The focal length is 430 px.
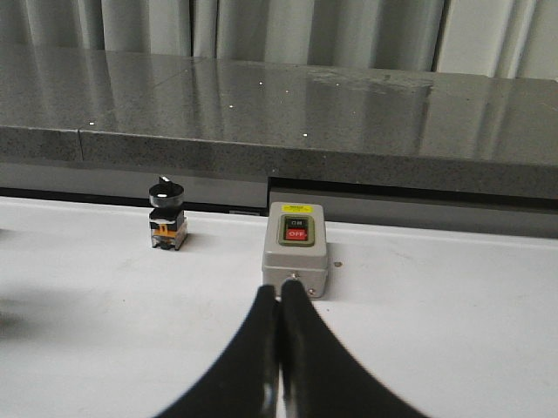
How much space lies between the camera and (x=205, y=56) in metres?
1.06

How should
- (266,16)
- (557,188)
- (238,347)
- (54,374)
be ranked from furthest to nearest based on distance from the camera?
(266,16) > (557,188) > (54,374) > (238,347)

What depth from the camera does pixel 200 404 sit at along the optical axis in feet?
0.21

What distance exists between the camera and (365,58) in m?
1.07

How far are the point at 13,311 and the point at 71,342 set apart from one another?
70mm

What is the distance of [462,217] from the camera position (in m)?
0.52

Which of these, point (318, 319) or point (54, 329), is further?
point (54, 329)

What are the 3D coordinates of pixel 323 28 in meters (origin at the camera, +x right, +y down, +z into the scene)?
(0.116, -0.422, 1.067)

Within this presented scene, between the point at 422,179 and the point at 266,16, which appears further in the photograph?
the point at 266,16

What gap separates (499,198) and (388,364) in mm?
276

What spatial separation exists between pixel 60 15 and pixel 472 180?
3.517 ft

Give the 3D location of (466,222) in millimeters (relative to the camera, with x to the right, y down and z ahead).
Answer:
(228, 28, 520)

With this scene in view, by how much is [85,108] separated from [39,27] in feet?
2.20

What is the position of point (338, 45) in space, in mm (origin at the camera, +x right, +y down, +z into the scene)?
(159, -391, 1100)

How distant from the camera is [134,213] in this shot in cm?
52.7

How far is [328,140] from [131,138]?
23.0 centimetres

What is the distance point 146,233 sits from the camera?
0.48 m

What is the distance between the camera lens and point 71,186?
54.4 centimetres

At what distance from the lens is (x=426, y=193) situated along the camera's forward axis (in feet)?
1.68

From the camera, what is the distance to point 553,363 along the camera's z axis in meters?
0.34

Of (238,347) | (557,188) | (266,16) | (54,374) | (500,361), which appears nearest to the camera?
(238,347)

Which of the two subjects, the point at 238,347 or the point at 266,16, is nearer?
the point at 238,347

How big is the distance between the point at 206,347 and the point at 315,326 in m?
0.28
